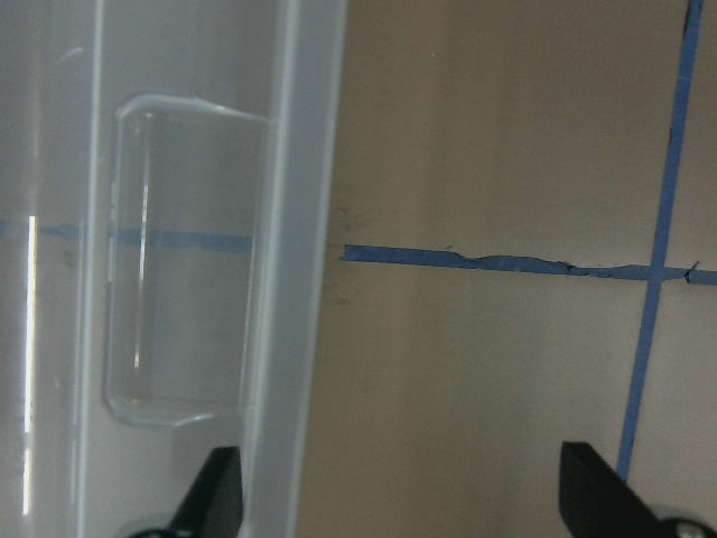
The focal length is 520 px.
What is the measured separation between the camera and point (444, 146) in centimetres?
32.0

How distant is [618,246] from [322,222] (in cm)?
19.5

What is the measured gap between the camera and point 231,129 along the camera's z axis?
306mm

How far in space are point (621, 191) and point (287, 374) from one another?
24.6 centimetres

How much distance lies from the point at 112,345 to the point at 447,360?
21.1 cm

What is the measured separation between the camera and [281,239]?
12.55 inches

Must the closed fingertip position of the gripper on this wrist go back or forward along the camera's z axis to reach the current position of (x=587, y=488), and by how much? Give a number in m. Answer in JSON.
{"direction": "back", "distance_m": 0.032}

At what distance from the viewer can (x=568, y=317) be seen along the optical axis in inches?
13.57

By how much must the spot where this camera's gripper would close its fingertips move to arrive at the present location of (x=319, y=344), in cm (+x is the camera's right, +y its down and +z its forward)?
(-4.0, -0.9, 17.1)

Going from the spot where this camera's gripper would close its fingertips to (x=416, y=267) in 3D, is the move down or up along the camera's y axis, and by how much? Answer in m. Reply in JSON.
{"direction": "up", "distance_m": 0.059}

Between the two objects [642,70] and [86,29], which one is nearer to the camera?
[86,29]

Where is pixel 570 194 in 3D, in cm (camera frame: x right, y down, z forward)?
(13.2, -4.6, 33.2)

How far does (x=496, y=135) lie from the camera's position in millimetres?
322

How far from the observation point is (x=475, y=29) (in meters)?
0.311

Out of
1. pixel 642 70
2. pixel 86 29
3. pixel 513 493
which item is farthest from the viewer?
pixel 513 493

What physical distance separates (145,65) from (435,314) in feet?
0.751

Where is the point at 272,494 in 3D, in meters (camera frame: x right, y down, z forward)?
(-0.061, 0.152, 0.343)

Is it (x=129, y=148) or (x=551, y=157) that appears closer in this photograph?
(x=129, y=148)

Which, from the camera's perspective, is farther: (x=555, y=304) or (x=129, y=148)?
(x=555, y=304)

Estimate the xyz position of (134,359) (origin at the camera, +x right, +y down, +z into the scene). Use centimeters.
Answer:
(-14.2, 5.8, 32.0)

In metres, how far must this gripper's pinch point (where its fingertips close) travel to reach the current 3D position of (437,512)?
0.229

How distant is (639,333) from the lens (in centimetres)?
35.1

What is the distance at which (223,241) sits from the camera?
315 millimetres

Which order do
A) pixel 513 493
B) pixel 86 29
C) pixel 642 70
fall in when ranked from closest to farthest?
pixel 86 29
pixel 642 70
pixel 513 493

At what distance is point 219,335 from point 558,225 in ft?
0.746

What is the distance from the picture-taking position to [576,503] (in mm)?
135

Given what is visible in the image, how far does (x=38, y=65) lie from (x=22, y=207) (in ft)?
0.267
